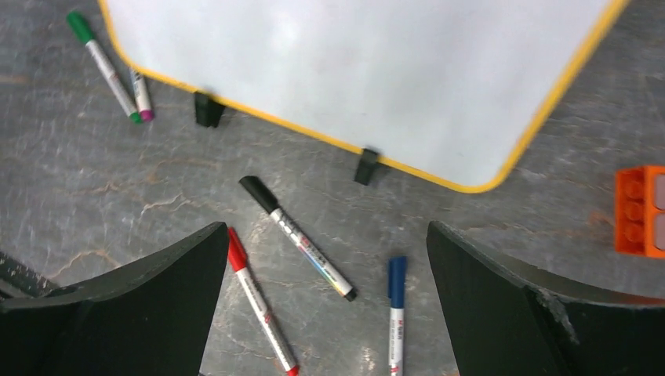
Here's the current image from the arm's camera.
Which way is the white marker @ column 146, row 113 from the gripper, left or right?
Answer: Left
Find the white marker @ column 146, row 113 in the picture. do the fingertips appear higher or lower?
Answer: Lower
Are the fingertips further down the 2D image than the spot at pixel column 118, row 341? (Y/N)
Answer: N
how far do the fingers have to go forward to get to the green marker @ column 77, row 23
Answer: 26.1 centimetres
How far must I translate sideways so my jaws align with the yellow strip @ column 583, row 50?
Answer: Right by 13.1 centimetres
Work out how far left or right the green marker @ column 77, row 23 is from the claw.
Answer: Left by 25.4 centimetres
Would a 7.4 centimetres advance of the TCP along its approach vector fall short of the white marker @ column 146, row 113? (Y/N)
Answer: Y
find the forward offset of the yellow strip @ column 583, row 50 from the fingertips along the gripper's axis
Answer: 8.3 centimetres
